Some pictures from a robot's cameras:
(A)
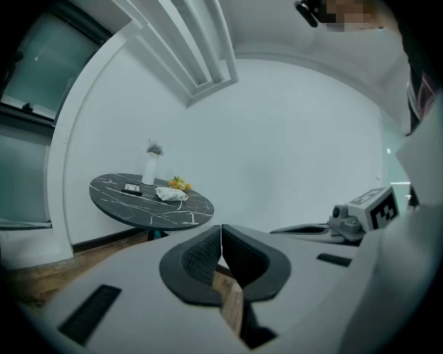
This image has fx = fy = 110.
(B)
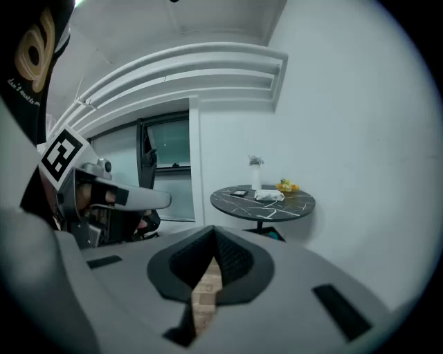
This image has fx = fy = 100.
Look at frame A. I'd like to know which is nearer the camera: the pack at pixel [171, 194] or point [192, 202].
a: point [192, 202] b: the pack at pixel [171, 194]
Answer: b
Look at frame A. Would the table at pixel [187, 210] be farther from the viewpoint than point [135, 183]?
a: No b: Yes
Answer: a
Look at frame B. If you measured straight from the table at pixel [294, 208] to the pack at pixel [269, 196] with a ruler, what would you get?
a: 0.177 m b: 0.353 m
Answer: a
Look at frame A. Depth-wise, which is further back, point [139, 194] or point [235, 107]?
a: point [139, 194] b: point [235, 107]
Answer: b
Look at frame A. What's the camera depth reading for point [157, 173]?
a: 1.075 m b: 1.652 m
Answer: a
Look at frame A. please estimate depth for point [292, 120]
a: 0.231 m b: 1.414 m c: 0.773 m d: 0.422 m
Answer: c
